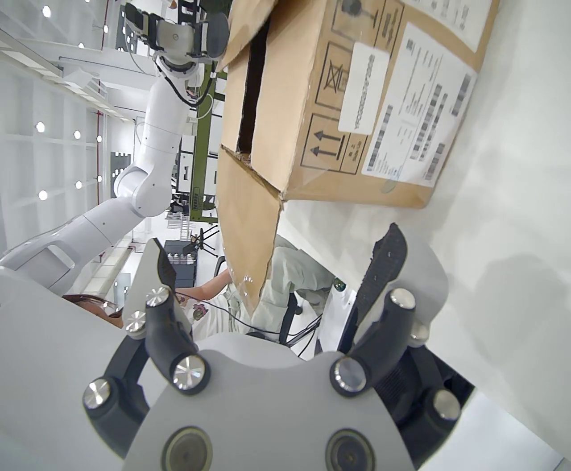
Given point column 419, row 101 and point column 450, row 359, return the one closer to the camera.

point column 419, row 101

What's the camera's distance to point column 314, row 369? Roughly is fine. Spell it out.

two inches

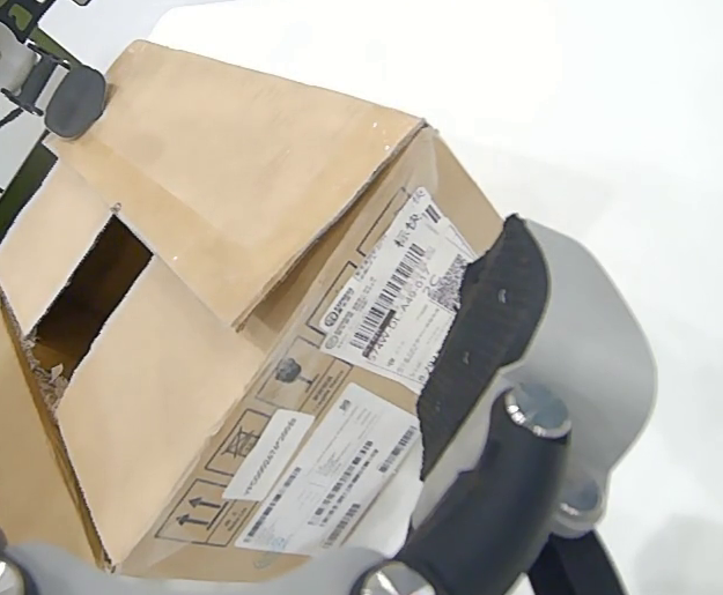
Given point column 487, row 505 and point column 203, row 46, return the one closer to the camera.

point column 487, row 505

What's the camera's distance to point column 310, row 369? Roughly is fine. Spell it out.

ten inches

